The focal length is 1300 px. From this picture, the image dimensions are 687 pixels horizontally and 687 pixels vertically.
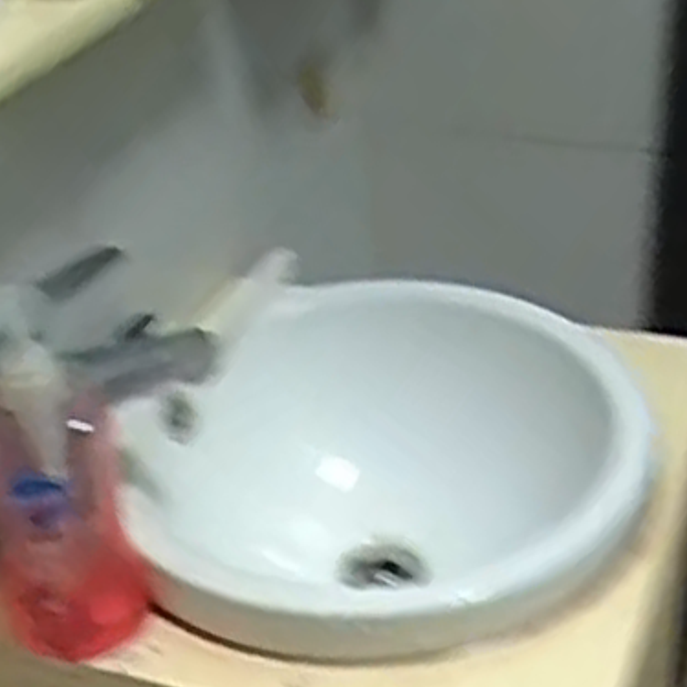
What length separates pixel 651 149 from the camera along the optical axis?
126.2 centimetres

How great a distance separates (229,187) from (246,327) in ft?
0.861

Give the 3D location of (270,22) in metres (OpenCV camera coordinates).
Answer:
(-0.063, -0.275, 1.151)

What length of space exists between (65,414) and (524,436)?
40.6 cm

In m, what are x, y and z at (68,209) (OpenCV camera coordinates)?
(-0.293, -0.141, 1.413)

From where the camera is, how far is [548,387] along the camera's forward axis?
0.978 m

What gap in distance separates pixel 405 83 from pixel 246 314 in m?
0.447

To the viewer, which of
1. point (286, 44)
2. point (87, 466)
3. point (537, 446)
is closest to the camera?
point (87, 466)

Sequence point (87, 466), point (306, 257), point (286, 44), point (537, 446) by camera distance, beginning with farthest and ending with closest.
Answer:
1. point (306, 257)
2. point (286, 44)
3. point (537, 446)
4. point (87, 466)

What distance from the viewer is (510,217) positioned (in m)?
1.436

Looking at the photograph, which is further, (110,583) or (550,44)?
(550,44)

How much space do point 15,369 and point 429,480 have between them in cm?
43.0

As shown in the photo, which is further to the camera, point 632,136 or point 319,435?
point 632,136

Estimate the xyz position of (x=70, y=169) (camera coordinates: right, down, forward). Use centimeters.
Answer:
(-28.3, -17.9, 137.7)

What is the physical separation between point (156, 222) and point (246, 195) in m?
0.138

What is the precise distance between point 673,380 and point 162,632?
19.08 inches

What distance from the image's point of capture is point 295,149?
1.231 metres

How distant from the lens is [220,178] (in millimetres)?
1303

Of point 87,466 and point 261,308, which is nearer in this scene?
point 87,466

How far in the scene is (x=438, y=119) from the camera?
1.416 m

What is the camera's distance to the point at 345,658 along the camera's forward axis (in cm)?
75.8

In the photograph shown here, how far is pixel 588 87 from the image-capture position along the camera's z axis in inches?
49.63

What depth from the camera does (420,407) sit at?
3.395ft
